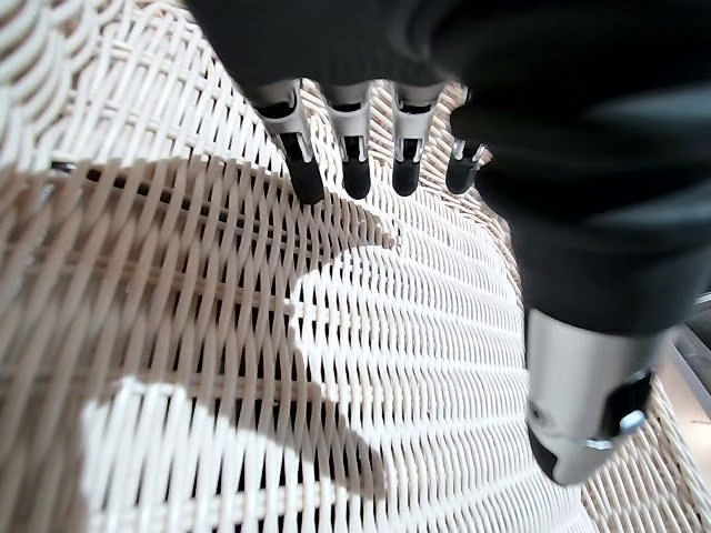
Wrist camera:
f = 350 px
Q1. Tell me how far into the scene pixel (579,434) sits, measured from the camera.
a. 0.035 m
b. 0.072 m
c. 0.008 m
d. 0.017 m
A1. b

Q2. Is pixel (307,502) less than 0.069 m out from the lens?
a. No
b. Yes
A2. a

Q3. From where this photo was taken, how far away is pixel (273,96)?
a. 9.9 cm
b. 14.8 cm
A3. a

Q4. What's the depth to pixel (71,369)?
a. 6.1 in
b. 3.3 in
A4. b

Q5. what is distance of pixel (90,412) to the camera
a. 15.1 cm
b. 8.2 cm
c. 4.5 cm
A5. b

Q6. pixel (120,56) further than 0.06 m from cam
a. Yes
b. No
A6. a

